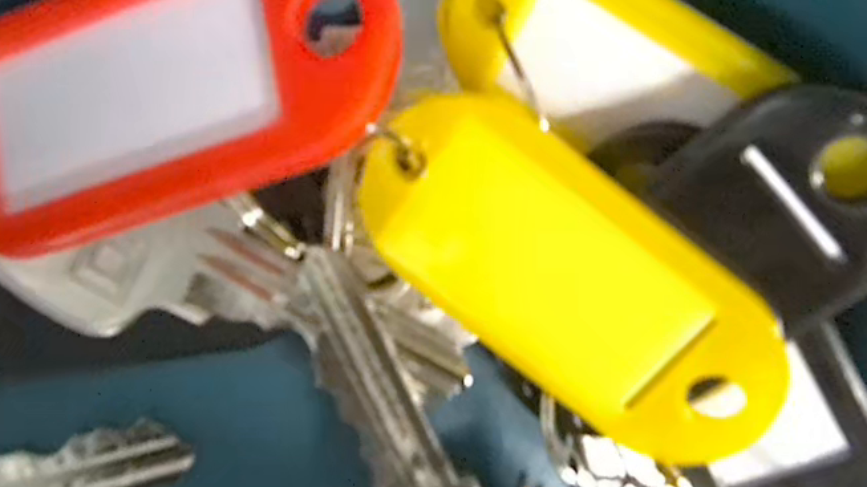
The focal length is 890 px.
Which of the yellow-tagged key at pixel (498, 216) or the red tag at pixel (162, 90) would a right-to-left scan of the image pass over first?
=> the yellow-tagged key
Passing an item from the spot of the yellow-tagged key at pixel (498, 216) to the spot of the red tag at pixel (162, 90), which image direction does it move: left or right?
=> left
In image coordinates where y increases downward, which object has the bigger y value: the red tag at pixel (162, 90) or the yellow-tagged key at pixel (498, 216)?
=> the yellow-tagged key
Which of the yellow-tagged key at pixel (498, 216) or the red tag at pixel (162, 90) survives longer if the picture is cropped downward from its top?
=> the yellow-tagged key
